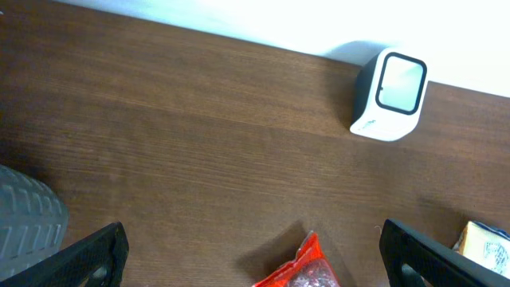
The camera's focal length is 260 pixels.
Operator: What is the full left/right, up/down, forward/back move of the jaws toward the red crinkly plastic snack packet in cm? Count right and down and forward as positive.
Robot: (6.4, 22.1, 15.4)
